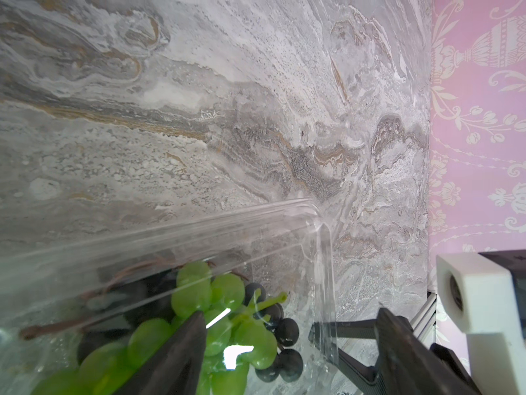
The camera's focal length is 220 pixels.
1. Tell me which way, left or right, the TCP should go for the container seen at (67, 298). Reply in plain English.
Left, judging by the image.
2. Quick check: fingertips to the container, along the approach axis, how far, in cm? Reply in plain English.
The container: 1.5 cm.
